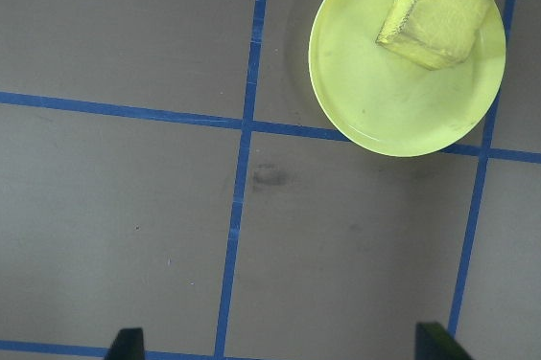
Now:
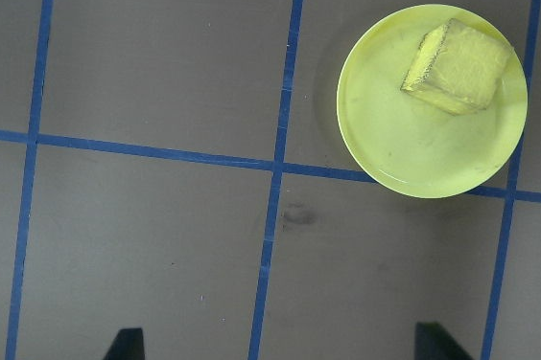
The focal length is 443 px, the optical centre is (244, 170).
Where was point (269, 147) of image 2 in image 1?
[237, 105]
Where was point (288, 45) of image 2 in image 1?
out of view
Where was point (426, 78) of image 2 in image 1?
[402, 28]
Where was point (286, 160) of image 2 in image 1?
[255, 118]
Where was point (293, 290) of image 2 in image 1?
[263, 253]
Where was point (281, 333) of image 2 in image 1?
[251, 296]
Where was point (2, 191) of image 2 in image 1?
out of view
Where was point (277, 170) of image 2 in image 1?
[246, 129]
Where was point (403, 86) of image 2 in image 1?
[378, 39]
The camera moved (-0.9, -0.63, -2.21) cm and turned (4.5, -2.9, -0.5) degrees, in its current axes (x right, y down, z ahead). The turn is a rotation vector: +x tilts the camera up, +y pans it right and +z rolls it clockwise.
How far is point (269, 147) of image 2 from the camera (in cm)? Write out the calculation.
Same point in image 1: (237, 105)
Lens distortion: small
With the camera's turn undone = (237, 105) rotated by (-4.5, 2.9, 0.5) degrees = (260, 140)
Parallax in x = 260 - 269 = -9 px, too small to triangulate
Depth by eye ≈ 43.7 cm
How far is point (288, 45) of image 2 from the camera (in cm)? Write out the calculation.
Same point in image 1: out of view, so can't triangulate
Depth by eye ≈ 43.2 cm
